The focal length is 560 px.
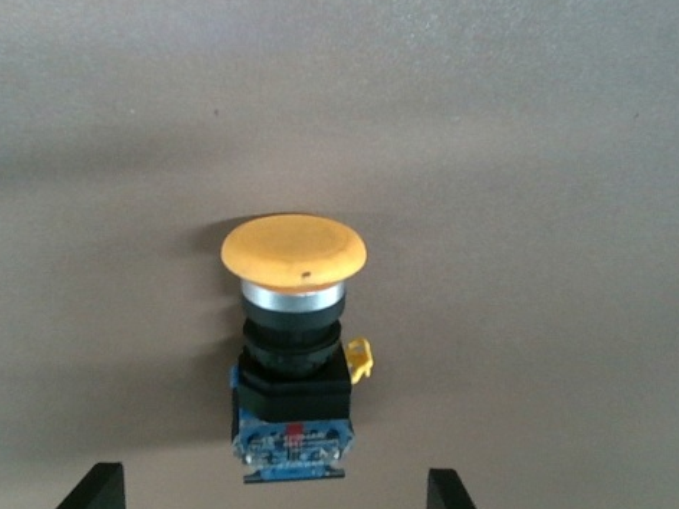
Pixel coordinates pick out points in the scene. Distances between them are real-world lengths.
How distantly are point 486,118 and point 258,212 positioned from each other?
0.071 metres

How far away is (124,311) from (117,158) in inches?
1.88

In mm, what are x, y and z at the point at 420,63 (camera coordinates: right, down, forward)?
(22, -52, 157)

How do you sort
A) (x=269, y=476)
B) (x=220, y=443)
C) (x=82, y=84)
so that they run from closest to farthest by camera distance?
(x=82, y=84), (x=269, y=476), (x=220, y=443)

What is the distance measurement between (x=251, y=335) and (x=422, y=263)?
2.34 inches

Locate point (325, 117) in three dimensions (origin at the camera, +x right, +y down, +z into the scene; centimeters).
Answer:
(-0.4, -3.8, 15.8)

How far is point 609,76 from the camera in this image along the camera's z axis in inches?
6.53

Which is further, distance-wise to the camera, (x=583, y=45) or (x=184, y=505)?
(x=184, y=505)

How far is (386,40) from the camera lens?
6.03 inches

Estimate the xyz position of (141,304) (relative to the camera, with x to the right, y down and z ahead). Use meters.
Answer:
(-0.062, 0.016, 0.170)

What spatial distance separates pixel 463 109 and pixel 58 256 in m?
0.125

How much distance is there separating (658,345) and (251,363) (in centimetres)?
14.8

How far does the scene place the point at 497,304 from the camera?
0.189 m

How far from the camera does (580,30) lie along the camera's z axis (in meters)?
0.160

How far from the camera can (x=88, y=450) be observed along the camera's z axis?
0.187 metres

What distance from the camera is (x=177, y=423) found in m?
0.188

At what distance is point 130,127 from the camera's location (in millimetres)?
151

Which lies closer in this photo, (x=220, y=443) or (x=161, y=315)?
(x=161, y=315)

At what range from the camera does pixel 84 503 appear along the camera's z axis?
12.2cm

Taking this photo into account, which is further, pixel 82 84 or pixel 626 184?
pixel 626 184

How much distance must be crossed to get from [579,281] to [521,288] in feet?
0.066

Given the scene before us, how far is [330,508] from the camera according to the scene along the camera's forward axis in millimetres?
212

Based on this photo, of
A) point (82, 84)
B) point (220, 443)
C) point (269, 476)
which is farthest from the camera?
point (220, 443)
